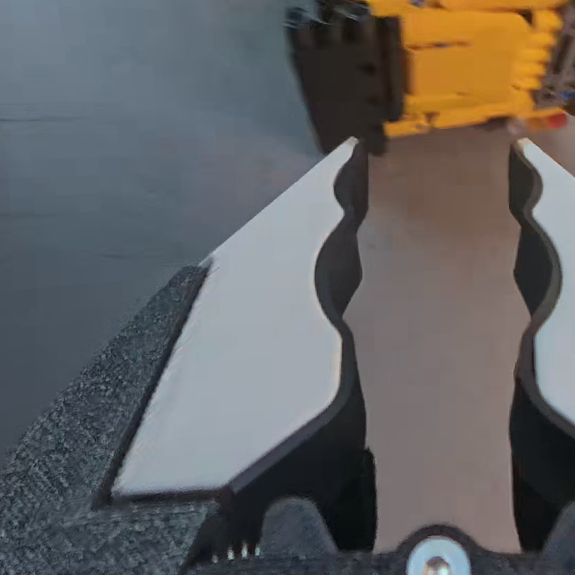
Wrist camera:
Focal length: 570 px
The z-distance from the camera to the point at (109, 91) is 9.2 in.
From the viewpoint of this photo, the point at (139, 405) is 3.2 in away.
Seen from the camera, the point at (391, 544) lies at a depth of 7.3 in.
Between the grey table near (22, 35) and the point at (281, 380), the distance is 8.7 in.
From the camera's viewpoint, the closer of the grey table near (22, 35) and the point at (281, 380) is the point at (281, 380).
Straight-line distance, the point at (416, 466) to the point at (139, 405): 5.2 in.
Checking the point at (416, 466) against the point at (30, 231), the farther from the camera turns out to be the point at (30, 231).
Measured in 3D, the distance from the point at (471, 104) to the point at (30, 231) is 6.2 in.
